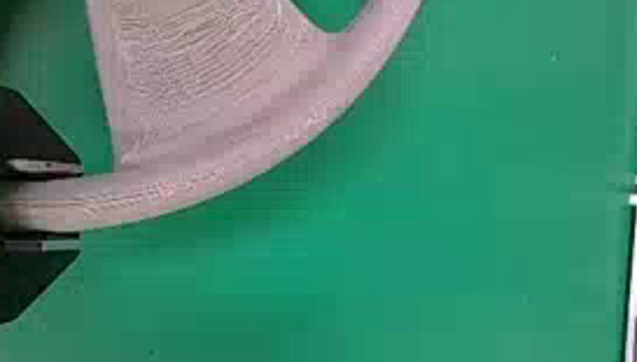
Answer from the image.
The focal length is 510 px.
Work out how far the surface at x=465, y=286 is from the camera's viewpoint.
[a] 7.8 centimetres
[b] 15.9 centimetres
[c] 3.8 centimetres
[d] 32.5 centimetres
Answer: d
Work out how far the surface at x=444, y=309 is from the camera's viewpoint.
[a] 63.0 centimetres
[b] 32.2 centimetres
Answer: b
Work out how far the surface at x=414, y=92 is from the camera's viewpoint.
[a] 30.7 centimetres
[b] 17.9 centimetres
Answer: a
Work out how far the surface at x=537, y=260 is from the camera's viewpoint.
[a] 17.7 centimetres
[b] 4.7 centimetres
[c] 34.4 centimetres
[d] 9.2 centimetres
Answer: c
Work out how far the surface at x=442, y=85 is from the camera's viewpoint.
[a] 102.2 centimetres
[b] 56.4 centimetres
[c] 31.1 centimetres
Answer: c
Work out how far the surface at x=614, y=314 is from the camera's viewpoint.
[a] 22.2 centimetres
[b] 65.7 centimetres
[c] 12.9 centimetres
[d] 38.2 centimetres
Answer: d
